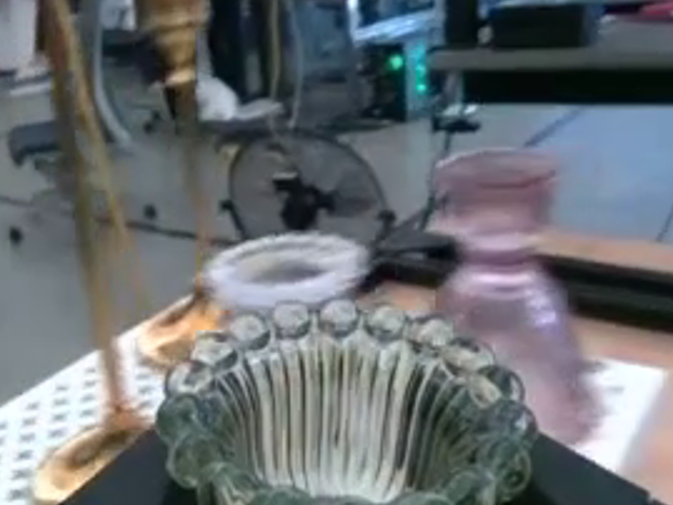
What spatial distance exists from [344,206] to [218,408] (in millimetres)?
2590

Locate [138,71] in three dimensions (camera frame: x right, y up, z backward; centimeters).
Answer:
(-130.0, 118.2, -522.8)

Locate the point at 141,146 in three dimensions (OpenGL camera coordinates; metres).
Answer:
(-1.176, 0.634, -4.778)

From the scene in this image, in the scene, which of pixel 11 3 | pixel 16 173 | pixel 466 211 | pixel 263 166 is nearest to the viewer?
pixel 466 211

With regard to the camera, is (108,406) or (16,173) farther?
(16,173)

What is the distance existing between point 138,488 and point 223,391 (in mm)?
21

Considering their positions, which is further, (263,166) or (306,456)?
(263,166)

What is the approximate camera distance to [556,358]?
0.267 meters

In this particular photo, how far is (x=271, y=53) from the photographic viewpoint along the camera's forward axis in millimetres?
4865

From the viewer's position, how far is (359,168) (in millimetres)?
2630

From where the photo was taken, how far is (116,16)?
5.257m

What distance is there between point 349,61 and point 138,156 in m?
1.379

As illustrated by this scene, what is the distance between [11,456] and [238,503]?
23.3cm

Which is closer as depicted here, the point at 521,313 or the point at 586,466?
the point at 586,466

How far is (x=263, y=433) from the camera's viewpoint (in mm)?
99

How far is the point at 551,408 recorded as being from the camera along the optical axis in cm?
26.5

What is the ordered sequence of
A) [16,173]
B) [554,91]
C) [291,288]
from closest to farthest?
1. [291,288]
2. [554,91]
3. [16,173]

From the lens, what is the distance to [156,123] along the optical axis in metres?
5.169

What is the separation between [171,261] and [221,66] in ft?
7.131

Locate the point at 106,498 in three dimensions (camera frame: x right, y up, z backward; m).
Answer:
(-0.022, -0.023, -0.073)

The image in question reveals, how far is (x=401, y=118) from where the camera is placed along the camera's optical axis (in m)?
4.921

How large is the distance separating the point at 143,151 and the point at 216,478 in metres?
4.824

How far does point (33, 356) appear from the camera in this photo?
8.070 ft
